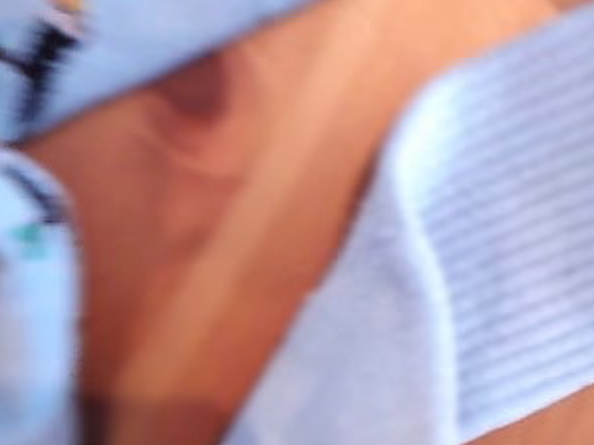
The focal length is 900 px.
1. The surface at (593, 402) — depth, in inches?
6.8 inches
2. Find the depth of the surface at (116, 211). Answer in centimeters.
17.3 centimeters
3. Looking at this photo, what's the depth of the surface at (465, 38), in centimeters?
17.4 centimeters
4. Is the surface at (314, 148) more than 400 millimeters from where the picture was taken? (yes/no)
no
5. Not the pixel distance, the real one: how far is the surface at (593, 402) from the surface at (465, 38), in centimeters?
7.5 centimeters
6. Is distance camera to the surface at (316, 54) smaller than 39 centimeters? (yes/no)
yes
